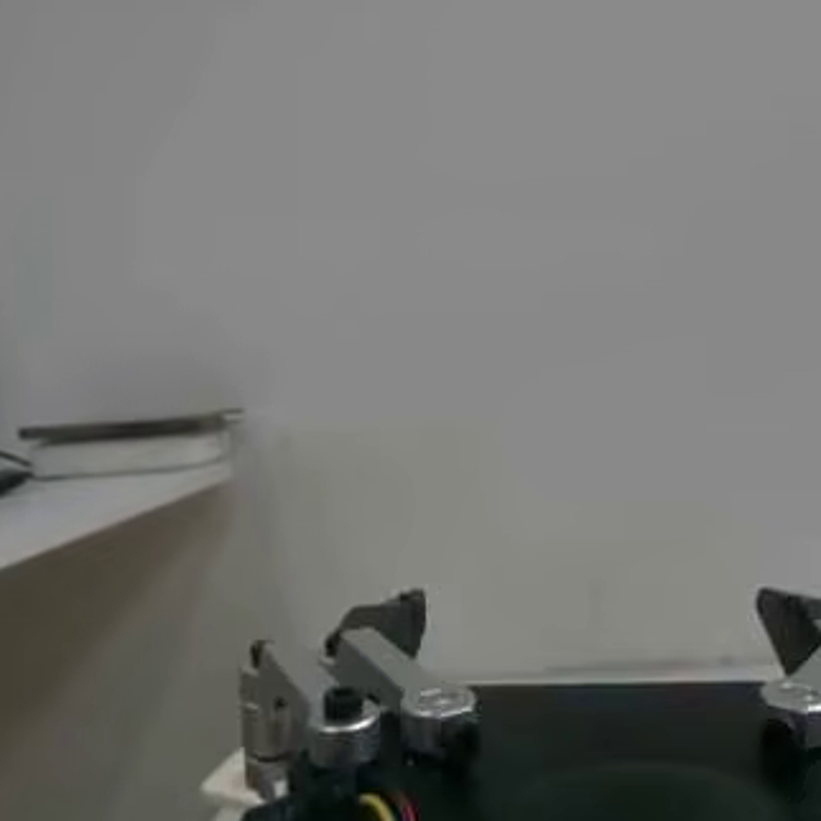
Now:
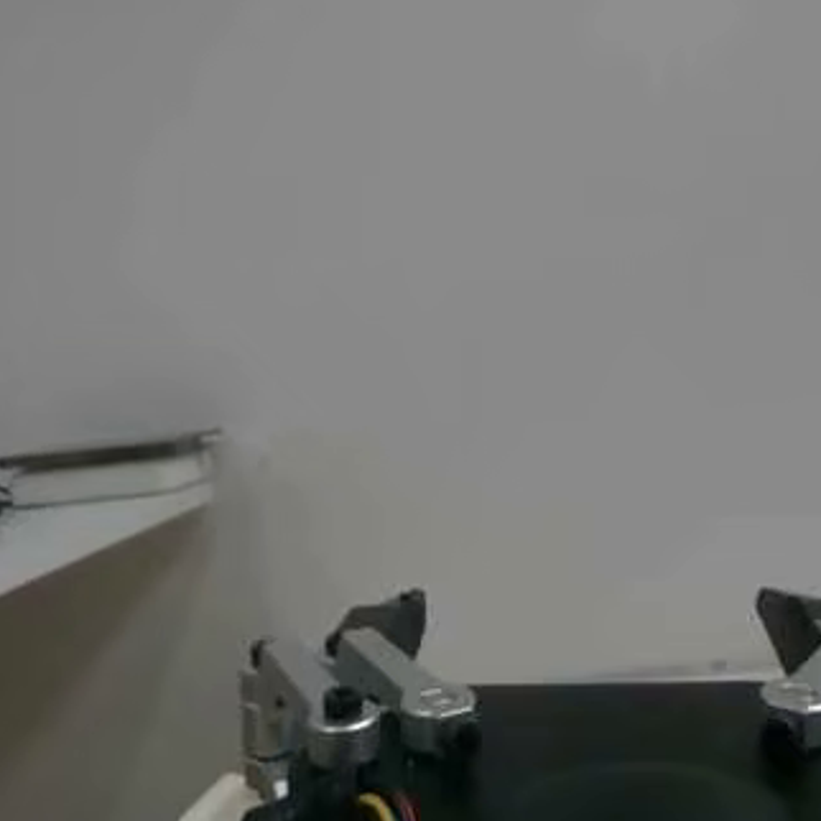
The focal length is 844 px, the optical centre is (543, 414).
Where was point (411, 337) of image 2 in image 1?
[433, 324]
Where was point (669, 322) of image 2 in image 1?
[688, 318]
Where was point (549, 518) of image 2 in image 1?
[562, 509]
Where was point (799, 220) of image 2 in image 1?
[820, 222]
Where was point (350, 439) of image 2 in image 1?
[368, 423]
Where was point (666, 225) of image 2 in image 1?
[689, 222]
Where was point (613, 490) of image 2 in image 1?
[627, 483]
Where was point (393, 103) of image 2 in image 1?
[424, 92]
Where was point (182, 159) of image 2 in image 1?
[213, 140]
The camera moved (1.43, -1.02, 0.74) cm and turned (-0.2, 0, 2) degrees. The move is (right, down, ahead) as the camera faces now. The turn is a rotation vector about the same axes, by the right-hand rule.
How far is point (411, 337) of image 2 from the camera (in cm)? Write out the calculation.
In image 1: (433, 324)
Lens distortion: small
Corrected for the turn = (433, 324) rotated by (0.2, 0, -2) degrees = (430, 325)
Parallax in x = 430 − 411 = 19 px
Pixels from centre = 430 − 543 = -113 px
Depth = (focal length × move right − pixels from centre × move ahead) / parallax = (844 × 1.43 − (-113) × 0.74) / 19 = (1206.92 − (-83.62)) / 19 = 1290.54 / 19 = 67.9 cm
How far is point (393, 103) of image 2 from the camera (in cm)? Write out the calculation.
In image 1: (424, 92)
Lens distortion: small
Corrected for the turn = (424, 92) rotated by (0.2, 0, -2) degrees = (413, 93)
Parallax in x = 413 − 393 = 20 px
Pixels from centre = 413 − 543 = -130 px
Depth = (focal length × move right − pixels from centre × move ahead) / parallax = (844 × 1.43 − (-130) × 0.74) / 20 = (1206.92 − (-96.2)) / 20 = 1303.12 / 20 = 65.2 cm
